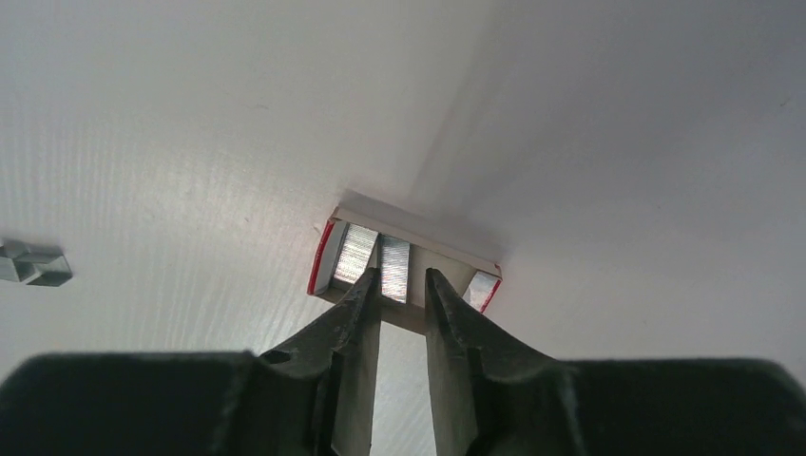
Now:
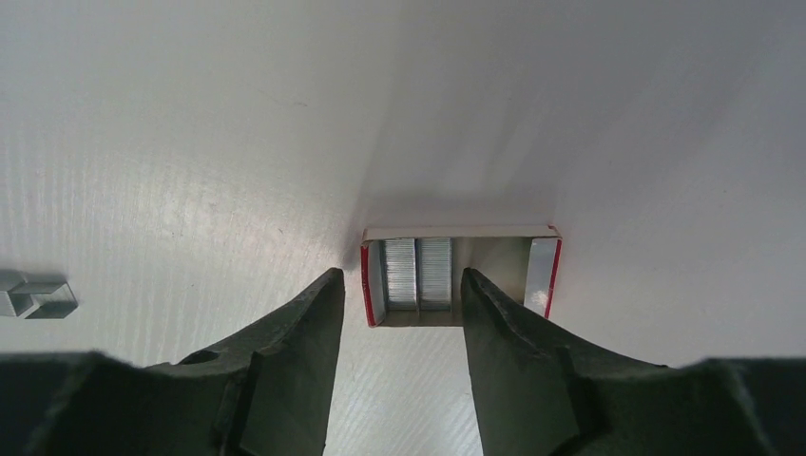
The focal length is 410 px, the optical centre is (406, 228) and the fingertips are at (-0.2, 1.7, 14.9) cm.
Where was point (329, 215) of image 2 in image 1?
[289, 208]
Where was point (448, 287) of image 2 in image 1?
[404, 284]
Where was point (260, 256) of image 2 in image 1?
[229, 242]
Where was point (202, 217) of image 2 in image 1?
[178, 203]
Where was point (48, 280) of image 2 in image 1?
[48, 252]
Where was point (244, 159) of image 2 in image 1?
[214, 153]
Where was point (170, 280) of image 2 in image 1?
[151, 259]
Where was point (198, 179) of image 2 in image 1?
[174, 169]
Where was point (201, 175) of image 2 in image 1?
[177, 166]
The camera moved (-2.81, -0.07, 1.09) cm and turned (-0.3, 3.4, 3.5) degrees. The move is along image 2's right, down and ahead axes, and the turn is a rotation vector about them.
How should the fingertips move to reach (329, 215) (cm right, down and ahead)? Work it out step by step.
Match in image 1: (289, 208)
Lens distortion: small
Without the rotation = (289, 208) rotated by (0.3, -3.4, -3.5) degrees = (261, 214)
Shift in x = 261 - 329 = -68 px
Pixels from centre = 261 - 406 = -145 px
Depth = (focal length * move right - pixels from centre * move ahead) / shift = (410 * (-2.81) - (-145) * 1.09) / (-68) = (-1152.1 - (-158.05)) / (-68) = -994.05 / (-68) = 14.6 cm
Right of the camera = (x - centre x) * depth / focal length = (329 - 406) * 14.6 / 410 = -2.7 cm
Down from the camera = (y - centre y) * depth / focal length = (215 - 228) * 14.6 / 410 = -0.5 cm
Offset = (right, down, depth) - fingertips = (-2.7, -0.5, 14.6) - (-0.2, 1.7, 14.9) = (-2.5, -2.2, -0.3) cm
Between the fingers? maybe
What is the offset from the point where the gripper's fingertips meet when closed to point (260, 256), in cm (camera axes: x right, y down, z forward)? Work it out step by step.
Match in image 1: (229, 242)
Lens distortion: small
Without the rotation = (229, 242) rotated by (0.3, -3.4, -3.5) degrees = (201, 252)
Shift in x = 201 - 260 = -59 px
Pixels from centre = 201 - 406 = -205 px
Depth = (focal length * move right - pixels from centre * move ahead) / shift = (410 * (-2.81) - (-205) * 1.09) / (-59) = (-1152.1 - (-223.45)) / (-59) = -928.65 / (-59) = 15.7 cm
Right of the camera = (x - centre x) * depth / focal length = (260 - 406) * 15.7 / 410 = -5.6 cm
Down from the camera = (y - centre y) * depth / focal length = (256 - 228) * 15.7 / 410 = 1.1 cm
Offset = (right, down, depth) - fingertips = (-5.6, 1.1, 15.7) - (-0.2, 1.7, 14.9) = (-5.4, -0.6, 0.8) cm
Between the fingers? no
